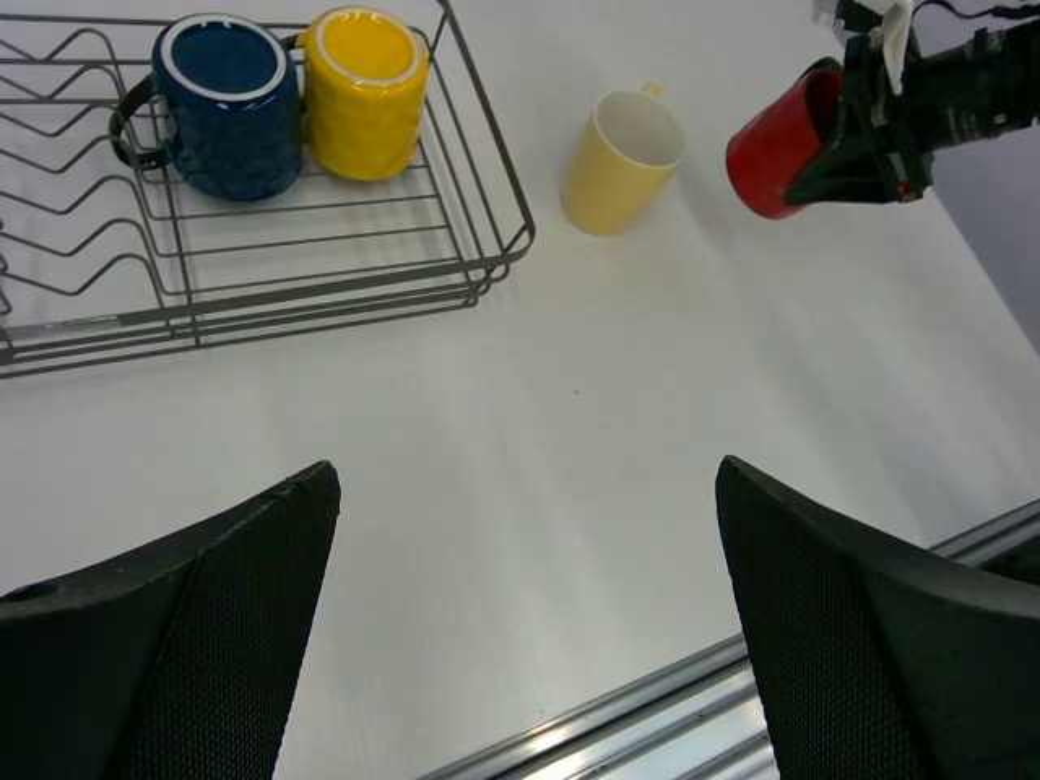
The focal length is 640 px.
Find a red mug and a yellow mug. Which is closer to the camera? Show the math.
Red mug: pixel (774, 147), depth ≈ 46.9 cm
Yellow mug: pixel (366, 64), depth ≈ 42.3 cm
Comparison: 42.3 < 46.9
Closer: yellow mug
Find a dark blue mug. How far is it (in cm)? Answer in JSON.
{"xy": [221, 72], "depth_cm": 38.4}
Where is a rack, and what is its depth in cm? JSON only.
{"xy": [333, 234], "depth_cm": 48.3}
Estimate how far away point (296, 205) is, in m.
0.48
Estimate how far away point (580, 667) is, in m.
0.41
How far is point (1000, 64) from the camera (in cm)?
34.8
